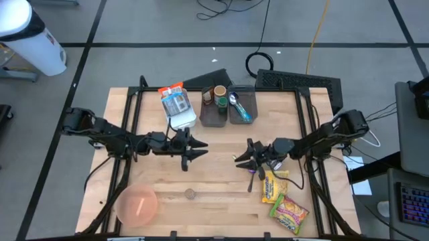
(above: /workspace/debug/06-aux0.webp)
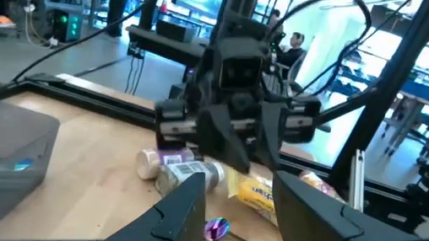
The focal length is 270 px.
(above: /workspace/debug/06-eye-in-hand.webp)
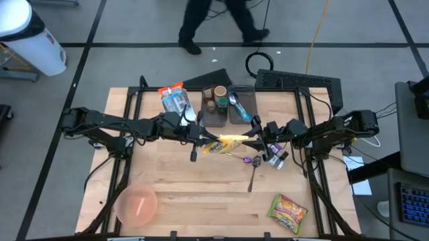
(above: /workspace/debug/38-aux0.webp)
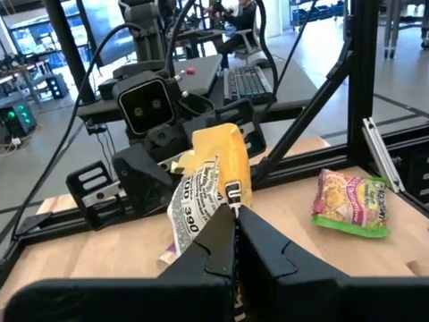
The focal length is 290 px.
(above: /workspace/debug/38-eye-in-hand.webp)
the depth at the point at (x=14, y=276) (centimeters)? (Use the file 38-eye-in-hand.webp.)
50.2cm
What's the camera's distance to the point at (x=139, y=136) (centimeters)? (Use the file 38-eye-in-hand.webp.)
28.1cm
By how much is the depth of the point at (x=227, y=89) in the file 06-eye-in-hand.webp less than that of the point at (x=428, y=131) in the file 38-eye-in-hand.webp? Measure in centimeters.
35.1cm
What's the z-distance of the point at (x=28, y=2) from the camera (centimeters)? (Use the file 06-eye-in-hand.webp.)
375.5cm
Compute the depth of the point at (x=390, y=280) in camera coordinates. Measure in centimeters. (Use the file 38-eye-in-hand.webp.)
3.5cm
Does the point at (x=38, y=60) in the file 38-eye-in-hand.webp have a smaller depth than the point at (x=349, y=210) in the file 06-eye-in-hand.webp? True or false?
false
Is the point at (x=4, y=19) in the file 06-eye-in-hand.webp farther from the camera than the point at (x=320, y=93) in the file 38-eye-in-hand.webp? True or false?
true
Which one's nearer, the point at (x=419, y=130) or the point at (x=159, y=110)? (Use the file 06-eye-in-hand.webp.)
the point at (x=159, y=110)
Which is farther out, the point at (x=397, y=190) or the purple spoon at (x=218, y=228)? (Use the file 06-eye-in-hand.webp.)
the point at (x=397, y=190)
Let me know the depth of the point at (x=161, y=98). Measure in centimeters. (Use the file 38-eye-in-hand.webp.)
27.3cm
